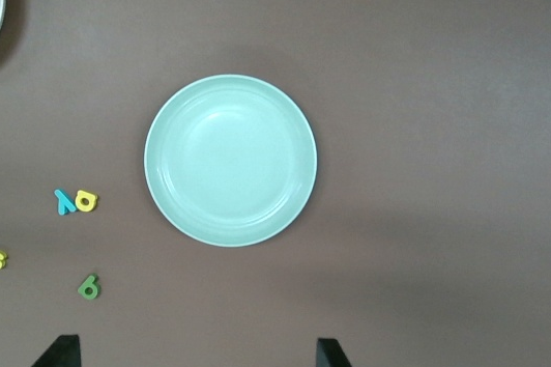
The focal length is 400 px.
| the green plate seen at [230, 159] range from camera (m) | 0.48 |
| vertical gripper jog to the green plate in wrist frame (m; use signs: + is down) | -0.07 |
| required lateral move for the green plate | right |
